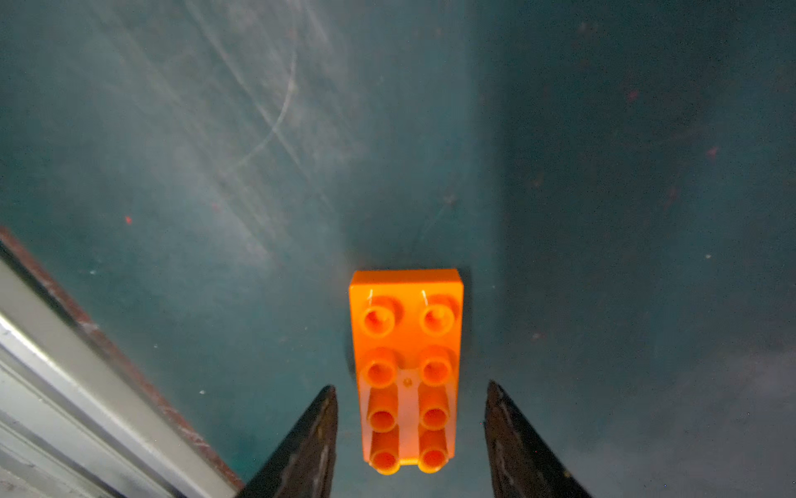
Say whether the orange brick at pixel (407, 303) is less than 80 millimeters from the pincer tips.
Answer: Yes.
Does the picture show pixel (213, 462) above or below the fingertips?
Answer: Below.
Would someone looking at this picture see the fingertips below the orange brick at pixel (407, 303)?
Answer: Yes.
